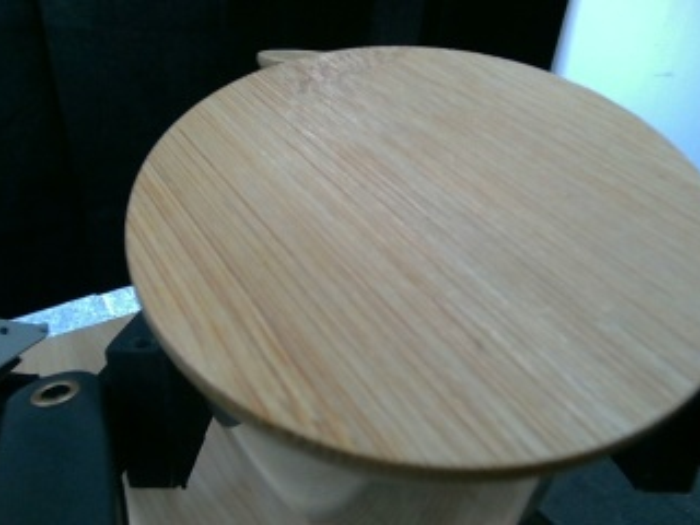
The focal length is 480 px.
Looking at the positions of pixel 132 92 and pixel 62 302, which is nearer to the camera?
pixel 132 92

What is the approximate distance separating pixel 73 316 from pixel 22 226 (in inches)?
11.64

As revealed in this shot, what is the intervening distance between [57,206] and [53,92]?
0.261 m

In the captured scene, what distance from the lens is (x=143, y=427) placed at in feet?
0.273

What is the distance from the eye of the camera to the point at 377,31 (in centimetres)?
141.2

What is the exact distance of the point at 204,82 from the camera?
119.0 centimetres

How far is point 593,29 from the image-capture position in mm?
1510

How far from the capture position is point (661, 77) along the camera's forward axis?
1.440m

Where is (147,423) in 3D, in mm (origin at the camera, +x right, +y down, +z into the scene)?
(-36, 28, 83)

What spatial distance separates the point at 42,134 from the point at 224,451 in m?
0.962

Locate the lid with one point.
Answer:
(432, 252)

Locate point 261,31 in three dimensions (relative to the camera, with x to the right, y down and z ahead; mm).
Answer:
(-227, -594, 1215)

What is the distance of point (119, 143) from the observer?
3.719 ft

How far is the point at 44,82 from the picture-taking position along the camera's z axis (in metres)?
0.988

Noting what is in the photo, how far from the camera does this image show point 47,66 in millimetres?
977

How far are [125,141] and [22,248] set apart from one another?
0.349 metres

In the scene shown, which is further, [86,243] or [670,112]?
[670,112]

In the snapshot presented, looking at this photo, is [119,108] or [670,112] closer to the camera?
[119,108]
